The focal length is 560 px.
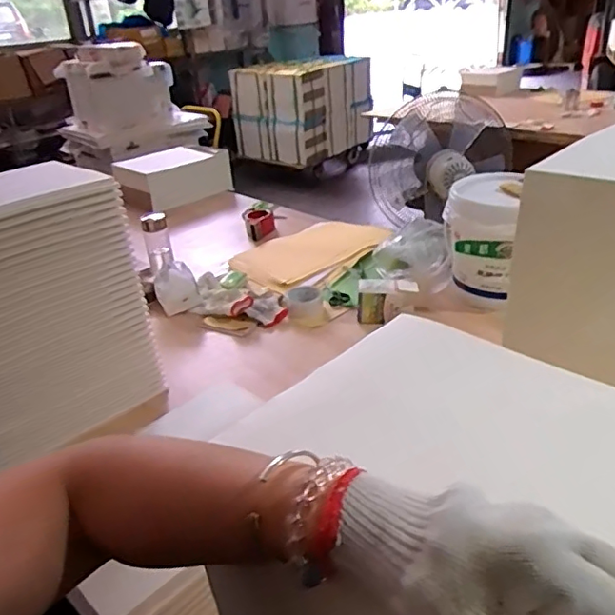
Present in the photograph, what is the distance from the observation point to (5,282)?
34.57 inches

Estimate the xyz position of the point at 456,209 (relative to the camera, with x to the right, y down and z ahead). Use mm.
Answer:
(330, -216, 1241)

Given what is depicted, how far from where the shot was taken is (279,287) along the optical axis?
1.450 m

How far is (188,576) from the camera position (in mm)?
655

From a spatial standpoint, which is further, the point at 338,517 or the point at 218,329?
the point at 218,329

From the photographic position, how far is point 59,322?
3.090 ft

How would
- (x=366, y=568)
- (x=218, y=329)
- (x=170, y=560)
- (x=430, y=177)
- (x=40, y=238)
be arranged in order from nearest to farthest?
(x=366, y=568)
(x=170, y=560)
(x=40, y=238)
(x=218, y=329)
(x=430, y=177)

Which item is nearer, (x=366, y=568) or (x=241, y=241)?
(x=366, y=568)

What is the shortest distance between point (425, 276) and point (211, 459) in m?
1.088

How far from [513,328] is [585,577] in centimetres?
43.9

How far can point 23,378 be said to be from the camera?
0.921m

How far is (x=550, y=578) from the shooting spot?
0.703 feet

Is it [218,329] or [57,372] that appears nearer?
[57,372]

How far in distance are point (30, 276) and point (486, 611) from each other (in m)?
0.865

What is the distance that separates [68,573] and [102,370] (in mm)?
706

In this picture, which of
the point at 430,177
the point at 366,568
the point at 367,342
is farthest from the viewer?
the point at 430,177

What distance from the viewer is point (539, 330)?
0.617m

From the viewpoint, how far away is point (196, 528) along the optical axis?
316 mm

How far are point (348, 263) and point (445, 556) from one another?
1.259m

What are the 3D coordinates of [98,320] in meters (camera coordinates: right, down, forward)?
(-0.367, 0.023, 0.982)

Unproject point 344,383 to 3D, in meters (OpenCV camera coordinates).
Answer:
(0.031, 0.064, 0.472)

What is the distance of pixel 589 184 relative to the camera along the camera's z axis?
544 millimetres
